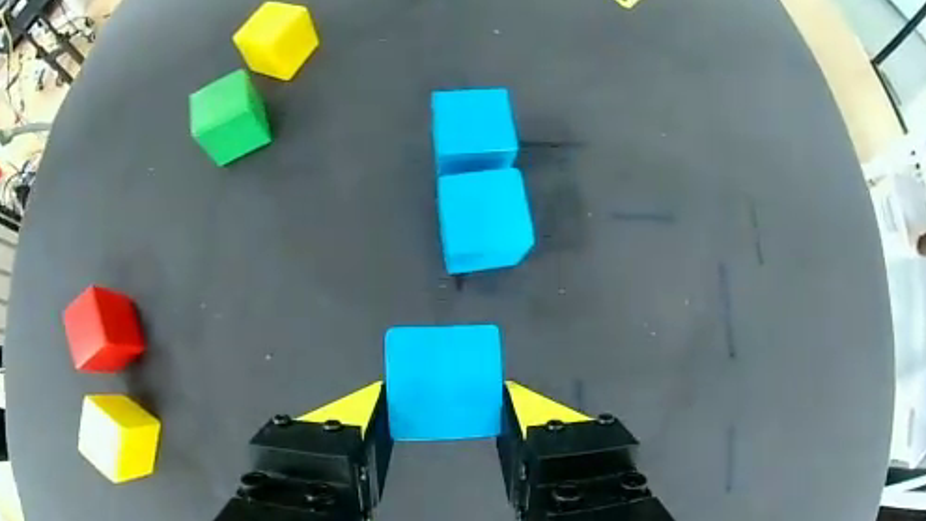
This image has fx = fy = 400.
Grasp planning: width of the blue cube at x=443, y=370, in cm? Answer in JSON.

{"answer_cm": 3}

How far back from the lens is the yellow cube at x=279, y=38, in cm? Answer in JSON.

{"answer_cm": 16}

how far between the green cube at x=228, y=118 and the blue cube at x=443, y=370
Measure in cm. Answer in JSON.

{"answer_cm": 14}

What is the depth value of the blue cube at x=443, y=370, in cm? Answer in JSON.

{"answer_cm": 9}

